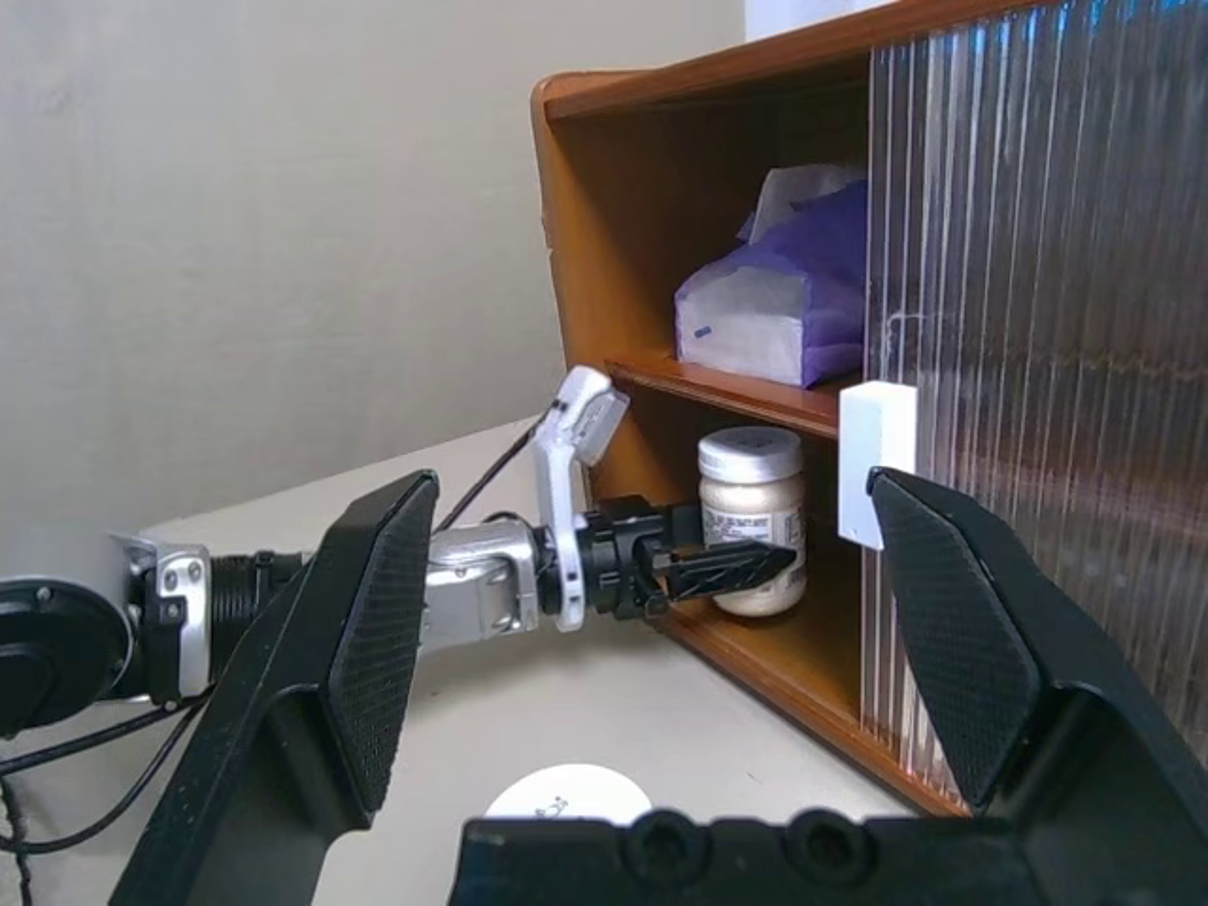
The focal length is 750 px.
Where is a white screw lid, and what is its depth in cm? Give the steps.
Location: (752, 453)
Opposite edges: (699, 455), (801, 455)
Apparent span = 801 - 699 = 102 px
True span ≈ 4.9 cm
Distance from the camera = focal length × true span / apparent span = 750 × 4.9 / 102 = 36.0 cm
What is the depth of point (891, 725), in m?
0.30
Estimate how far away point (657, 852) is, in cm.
6.4
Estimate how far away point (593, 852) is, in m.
0.06
